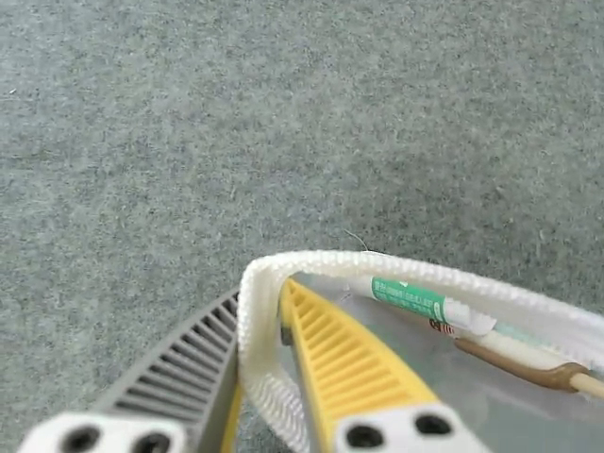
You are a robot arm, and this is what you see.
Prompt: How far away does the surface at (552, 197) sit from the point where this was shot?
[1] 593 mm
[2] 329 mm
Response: 2

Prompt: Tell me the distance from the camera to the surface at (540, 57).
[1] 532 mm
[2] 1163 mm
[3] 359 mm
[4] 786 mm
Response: 3

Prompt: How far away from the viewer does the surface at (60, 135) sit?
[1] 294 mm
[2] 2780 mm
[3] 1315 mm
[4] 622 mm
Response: 1

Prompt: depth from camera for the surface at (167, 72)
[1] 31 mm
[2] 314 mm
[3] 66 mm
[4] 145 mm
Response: 2

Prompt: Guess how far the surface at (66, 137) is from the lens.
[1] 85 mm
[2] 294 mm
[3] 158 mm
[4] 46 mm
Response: 2

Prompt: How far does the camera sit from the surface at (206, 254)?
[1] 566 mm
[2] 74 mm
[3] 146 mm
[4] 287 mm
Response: 4

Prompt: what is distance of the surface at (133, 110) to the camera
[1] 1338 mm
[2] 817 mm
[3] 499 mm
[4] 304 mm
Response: 4

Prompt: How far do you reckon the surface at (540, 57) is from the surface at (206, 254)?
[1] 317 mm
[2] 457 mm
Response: 1

